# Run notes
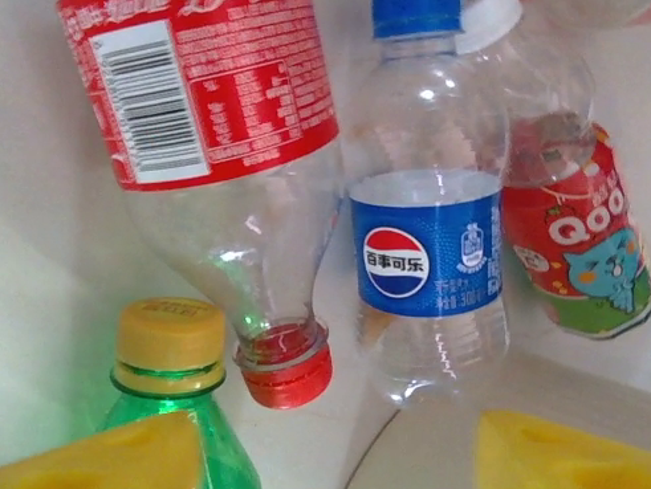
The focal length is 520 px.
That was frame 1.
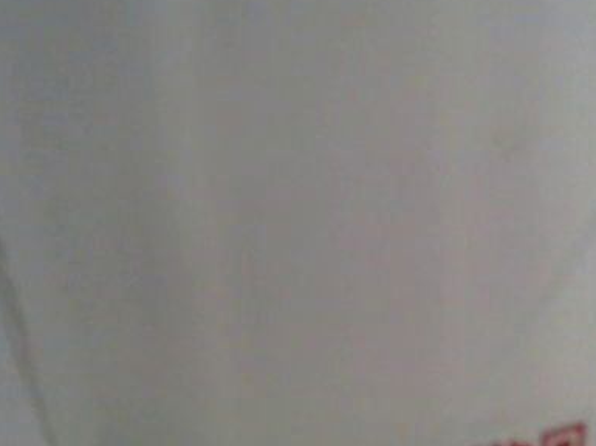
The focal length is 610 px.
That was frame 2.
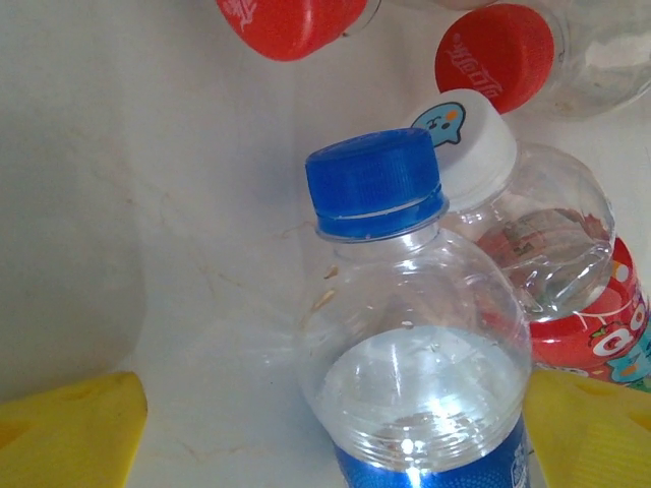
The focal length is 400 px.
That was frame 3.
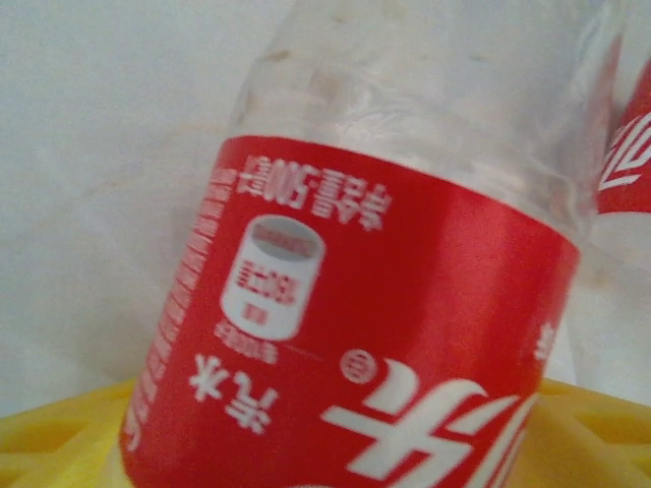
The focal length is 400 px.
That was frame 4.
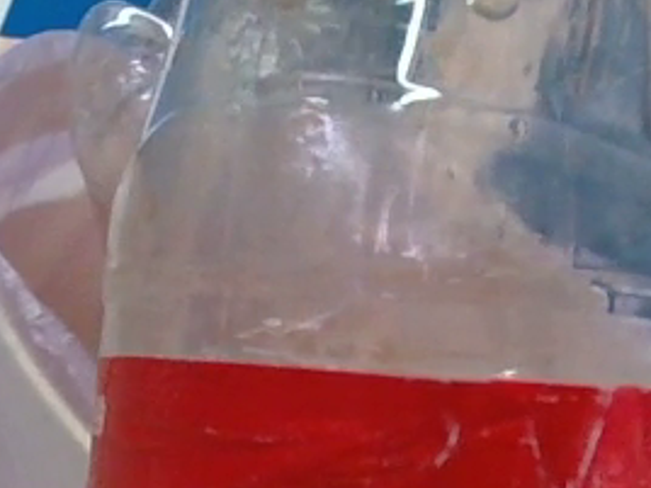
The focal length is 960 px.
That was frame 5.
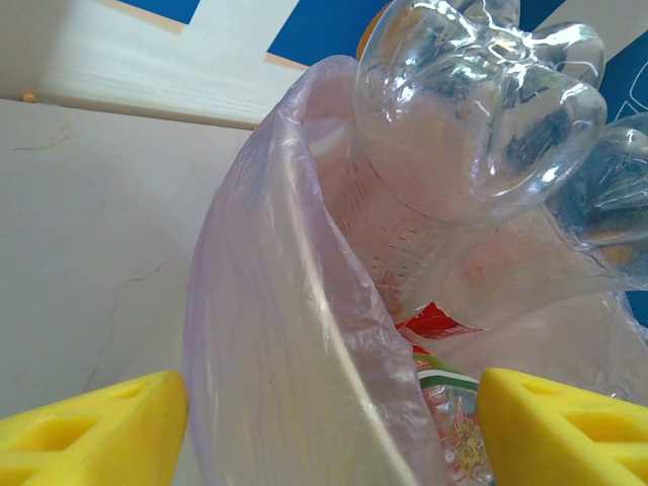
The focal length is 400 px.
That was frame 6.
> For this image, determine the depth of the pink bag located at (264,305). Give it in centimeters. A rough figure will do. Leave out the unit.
10
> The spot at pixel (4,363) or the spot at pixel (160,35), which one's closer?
spot at pixel (4,363)
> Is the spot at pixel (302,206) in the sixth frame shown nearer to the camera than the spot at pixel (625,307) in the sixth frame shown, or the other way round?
spot at pixel (302,206) in the sixth frame shown
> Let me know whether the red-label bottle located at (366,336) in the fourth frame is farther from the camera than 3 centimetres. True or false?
True.
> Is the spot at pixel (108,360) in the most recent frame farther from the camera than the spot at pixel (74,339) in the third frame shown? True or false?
True.
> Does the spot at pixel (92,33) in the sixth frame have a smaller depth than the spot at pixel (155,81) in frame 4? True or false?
False.
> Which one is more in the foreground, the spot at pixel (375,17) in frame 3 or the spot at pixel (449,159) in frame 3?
spot at pixel (449,159) in frame 3
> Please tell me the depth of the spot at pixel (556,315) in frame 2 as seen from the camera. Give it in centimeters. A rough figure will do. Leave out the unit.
5
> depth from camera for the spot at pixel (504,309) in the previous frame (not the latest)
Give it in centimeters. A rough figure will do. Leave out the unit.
6
